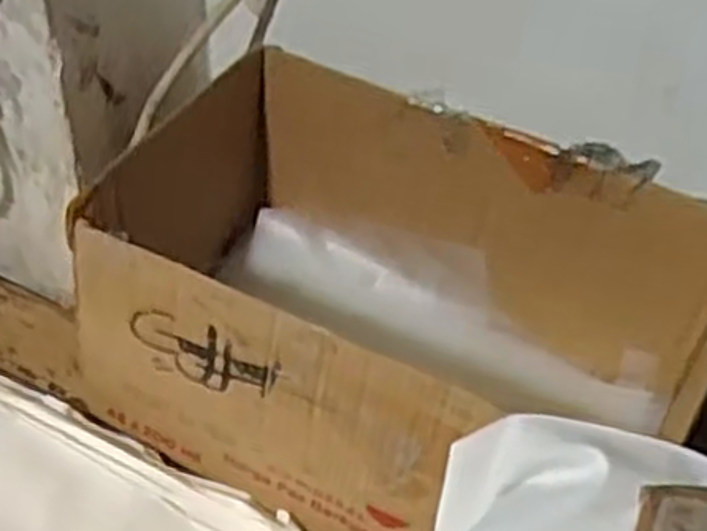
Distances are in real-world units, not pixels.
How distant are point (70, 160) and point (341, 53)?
0.202m

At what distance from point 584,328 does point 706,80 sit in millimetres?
212

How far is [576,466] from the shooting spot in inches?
22.05

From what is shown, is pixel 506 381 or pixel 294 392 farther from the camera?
pixel 506 381

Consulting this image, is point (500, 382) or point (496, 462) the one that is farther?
point (500, 382)

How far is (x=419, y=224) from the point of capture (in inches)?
33.28

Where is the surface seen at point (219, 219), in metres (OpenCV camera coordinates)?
(-0.104, -0.035, 0.857)

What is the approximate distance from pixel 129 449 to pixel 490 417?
27.6cm

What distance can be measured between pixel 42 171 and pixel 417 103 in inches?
10.43

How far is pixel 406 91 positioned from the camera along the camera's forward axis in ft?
2.577

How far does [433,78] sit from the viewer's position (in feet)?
2.546

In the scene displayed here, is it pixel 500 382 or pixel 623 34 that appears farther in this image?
pixel 500 382

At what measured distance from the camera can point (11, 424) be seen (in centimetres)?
72.1

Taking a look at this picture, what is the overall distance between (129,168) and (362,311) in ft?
0.802

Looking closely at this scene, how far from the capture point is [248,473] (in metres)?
0.718

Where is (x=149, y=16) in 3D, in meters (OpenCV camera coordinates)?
(-0.142, -0.173, 0.780)

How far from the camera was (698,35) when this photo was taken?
0.676m

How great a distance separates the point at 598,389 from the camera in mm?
854

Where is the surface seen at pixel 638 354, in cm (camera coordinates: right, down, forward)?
(20.2, 6.5, 82.0)

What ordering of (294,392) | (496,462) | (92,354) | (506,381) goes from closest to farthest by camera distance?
(496,462) → (294,392) → (92,354) → (506,381)

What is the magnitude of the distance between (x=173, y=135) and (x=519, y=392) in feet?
1.121

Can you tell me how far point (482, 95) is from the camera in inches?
30.29

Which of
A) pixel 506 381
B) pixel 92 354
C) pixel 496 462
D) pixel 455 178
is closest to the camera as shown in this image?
pixel 496 462
